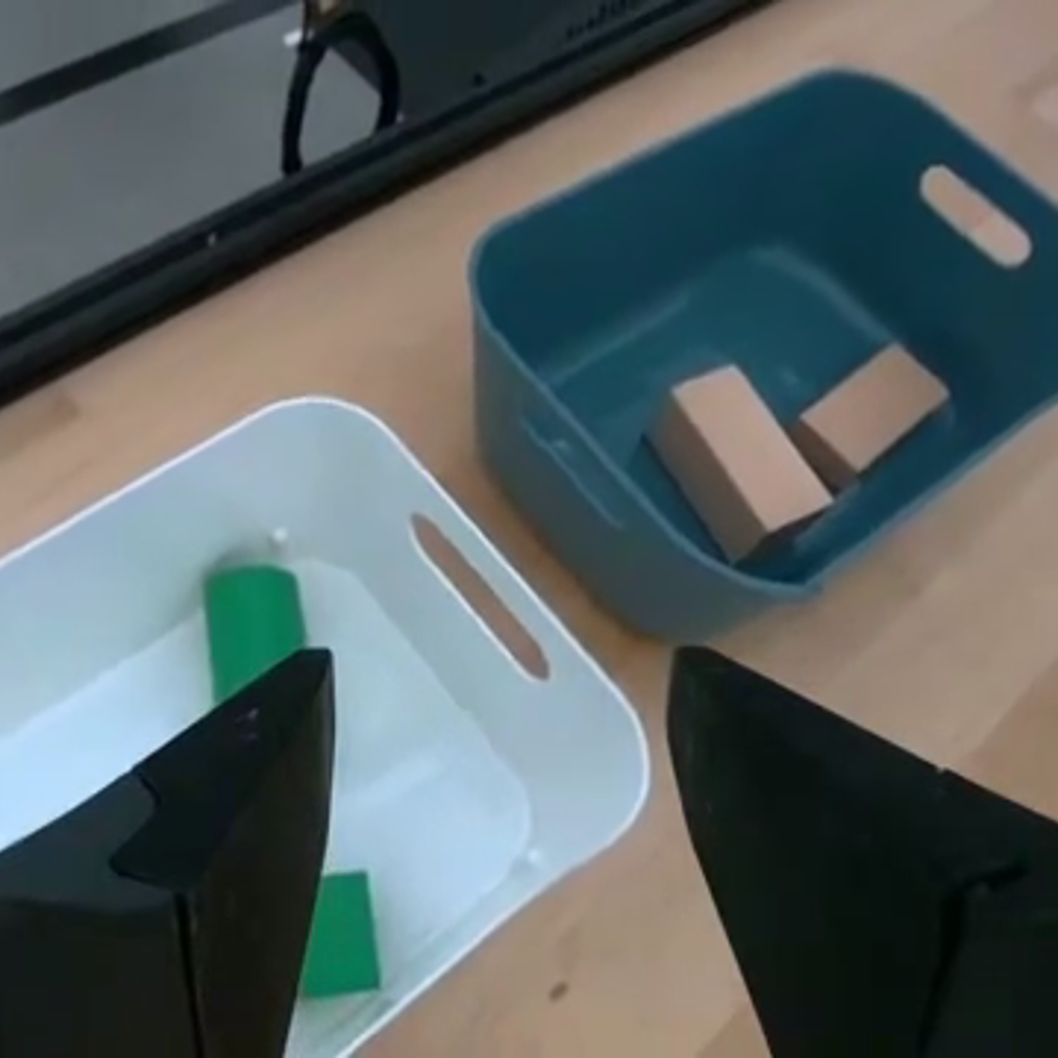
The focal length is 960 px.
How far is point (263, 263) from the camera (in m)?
0.379
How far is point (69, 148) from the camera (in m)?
1.619
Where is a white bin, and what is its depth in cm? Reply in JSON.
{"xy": [430, 706], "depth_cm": 30.5}
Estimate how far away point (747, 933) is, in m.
0.086
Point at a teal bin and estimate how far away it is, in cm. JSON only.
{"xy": [1050, 265], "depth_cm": 32.9}
